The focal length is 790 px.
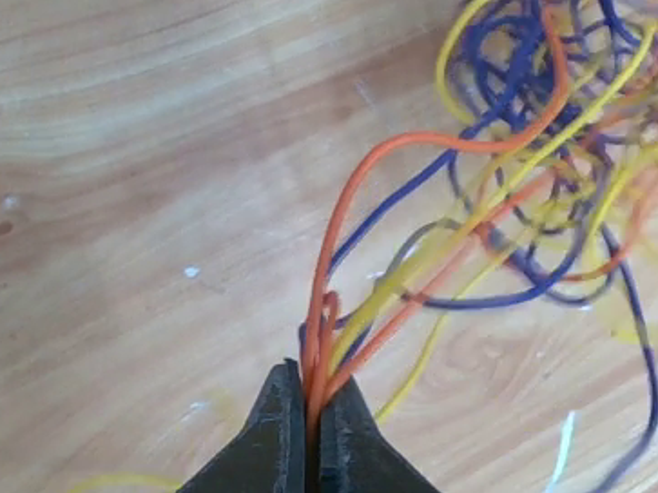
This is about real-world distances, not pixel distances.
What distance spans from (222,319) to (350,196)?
0.05 meters

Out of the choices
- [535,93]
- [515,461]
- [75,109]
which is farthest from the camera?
[515,461]

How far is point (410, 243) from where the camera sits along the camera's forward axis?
25.0cm

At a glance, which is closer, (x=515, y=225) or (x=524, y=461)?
(x=515, y=225)

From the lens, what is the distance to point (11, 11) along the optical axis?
193mm

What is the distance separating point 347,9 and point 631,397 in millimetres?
185

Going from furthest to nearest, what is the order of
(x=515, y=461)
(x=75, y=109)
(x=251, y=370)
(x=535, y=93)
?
(x=515, y=461) > (x=535, y=93) > (x=251, y=370) > (x=75, y=109)

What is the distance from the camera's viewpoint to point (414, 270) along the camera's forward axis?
25.3 centimetres

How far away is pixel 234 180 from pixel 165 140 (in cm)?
2.2

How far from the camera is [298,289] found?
0.24 meters

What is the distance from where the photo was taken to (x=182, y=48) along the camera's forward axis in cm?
21.1

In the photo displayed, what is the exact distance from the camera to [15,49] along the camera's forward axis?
0.637ft

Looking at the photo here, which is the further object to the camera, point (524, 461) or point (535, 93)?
point (524, 461)

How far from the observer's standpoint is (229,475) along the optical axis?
0.298 feet

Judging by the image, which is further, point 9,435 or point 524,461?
point 524,461

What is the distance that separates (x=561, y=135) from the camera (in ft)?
0.88

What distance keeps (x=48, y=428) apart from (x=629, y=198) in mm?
211

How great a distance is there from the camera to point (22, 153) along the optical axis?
0.20 meters

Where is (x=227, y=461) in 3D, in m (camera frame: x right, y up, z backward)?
(-0.013, -0.027, -0.096)

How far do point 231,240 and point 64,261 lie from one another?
0.05 metres

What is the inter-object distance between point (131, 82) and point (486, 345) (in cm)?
14.5

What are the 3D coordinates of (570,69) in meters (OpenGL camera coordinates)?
(0.080, 0.058, -0.265)

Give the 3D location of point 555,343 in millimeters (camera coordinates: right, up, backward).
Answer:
(82, -35, -283)
